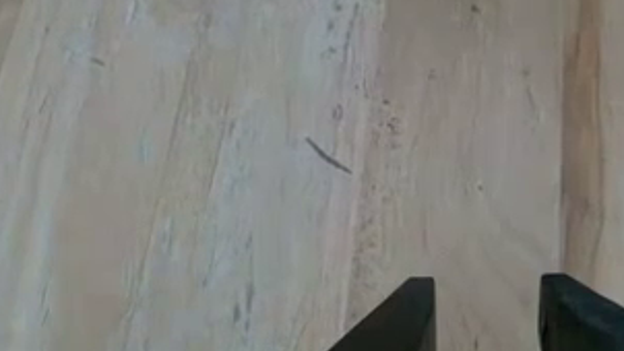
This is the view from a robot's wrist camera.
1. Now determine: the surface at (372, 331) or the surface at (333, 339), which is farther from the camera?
surface at (333, 339)
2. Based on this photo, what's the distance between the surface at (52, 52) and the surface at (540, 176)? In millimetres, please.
123
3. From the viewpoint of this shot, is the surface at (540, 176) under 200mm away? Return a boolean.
True
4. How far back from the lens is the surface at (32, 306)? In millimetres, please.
155
